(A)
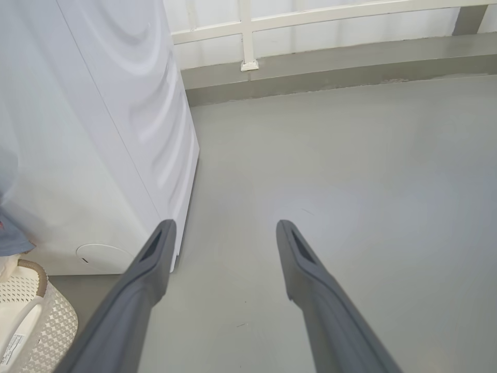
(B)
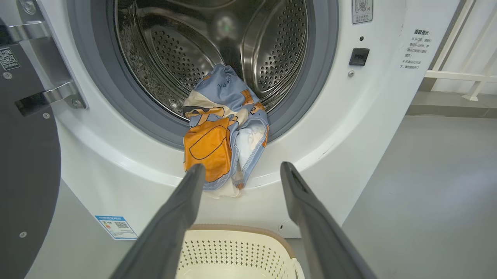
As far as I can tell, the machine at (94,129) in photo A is 10 in from the camera.
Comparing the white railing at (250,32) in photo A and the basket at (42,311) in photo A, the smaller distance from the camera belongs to the basket.
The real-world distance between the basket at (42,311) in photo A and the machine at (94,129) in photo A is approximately 11 in.
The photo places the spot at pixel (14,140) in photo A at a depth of 9 in.
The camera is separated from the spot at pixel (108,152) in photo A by 11 in.
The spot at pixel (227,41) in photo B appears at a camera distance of 21 in.
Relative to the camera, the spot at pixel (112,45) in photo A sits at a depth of 11 in.
